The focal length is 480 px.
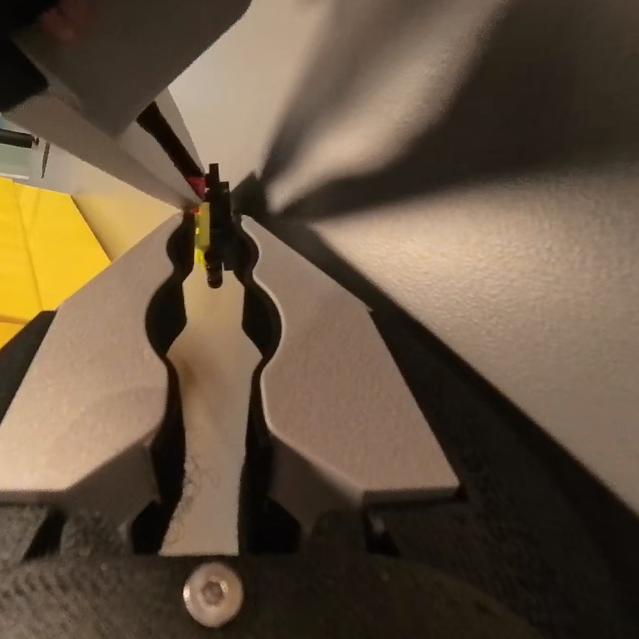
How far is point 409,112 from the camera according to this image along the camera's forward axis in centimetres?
10.3

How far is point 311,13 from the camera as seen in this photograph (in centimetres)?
12.7

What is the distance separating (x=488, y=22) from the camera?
89 mm

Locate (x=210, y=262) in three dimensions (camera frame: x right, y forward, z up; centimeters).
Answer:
(-3.3, 14.0, 1.8)

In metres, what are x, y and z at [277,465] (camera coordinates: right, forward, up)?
(-0.007, 0.074, -0.021)

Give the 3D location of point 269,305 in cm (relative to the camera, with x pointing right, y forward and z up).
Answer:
(-1.1, 10.0, 0.3)

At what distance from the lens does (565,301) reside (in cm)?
8.2

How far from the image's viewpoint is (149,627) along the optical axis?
49 mm

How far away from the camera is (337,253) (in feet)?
0.395

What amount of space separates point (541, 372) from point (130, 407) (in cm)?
6.4

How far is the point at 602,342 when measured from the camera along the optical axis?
7.8cm

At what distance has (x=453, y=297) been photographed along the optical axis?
0.096m

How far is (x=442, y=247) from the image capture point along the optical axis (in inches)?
3.83
